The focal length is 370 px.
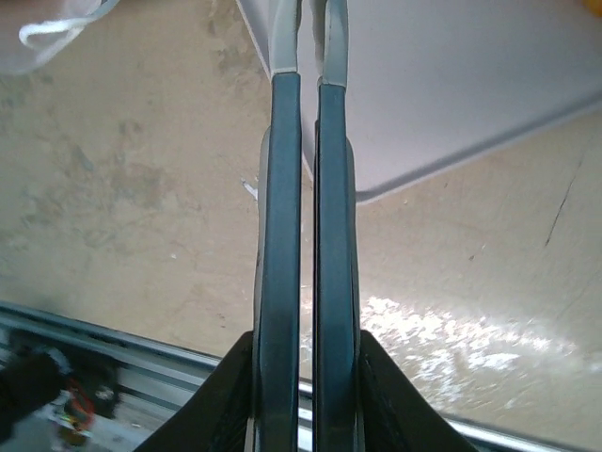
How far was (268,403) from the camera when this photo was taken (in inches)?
2.86

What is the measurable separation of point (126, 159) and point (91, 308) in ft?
0.589

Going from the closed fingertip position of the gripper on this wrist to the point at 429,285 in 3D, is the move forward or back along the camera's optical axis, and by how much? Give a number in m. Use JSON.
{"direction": "forward", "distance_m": 0.158}

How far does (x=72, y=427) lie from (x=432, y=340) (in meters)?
0.436

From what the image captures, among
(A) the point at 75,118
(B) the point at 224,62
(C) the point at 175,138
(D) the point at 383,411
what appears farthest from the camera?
(A) the point at 75,118

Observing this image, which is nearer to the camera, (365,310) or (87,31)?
(365,310)

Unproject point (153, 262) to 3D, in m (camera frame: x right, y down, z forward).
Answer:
(-0.145, 0.038, 0.361)

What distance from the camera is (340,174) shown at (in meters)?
0.086

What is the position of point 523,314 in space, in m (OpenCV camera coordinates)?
(0.141, 0.057, 0.232)

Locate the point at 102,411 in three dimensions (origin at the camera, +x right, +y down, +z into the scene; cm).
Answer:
(-22.4, 21.1, 41.1)

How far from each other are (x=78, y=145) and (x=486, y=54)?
0.383 meters

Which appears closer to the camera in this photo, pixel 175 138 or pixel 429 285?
pixel 429 285

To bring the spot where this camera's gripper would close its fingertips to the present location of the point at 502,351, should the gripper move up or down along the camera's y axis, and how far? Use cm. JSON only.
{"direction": "down", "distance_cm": 5.1}

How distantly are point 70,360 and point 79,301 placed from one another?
0.242ft

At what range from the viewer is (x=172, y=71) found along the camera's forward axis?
32.0 cm

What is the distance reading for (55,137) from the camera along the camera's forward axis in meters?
0.397

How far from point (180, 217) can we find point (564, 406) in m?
0.321

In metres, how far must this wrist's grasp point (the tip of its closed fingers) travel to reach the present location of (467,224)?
0.181

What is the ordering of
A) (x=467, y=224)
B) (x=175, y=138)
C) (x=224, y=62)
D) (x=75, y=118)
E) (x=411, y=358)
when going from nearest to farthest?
1. (x=467, y=224)
2. (x=411, y=358)
3. (x=224, y=62)
4. (x=175, y=138)
5. (x=75, y=118)

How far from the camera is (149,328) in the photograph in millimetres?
377

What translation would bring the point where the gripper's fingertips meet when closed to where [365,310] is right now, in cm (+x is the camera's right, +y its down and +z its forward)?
(4.7, 3.2, 18.0)

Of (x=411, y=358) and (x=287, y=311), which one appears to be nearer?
(x=287, y=311)

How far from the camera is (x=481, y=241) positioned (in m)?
0.236

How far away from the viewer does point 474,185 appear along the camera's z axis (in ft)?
0.765

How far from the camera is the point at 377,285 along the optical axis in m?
0.269

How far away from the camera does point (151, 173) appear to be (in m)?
0.346
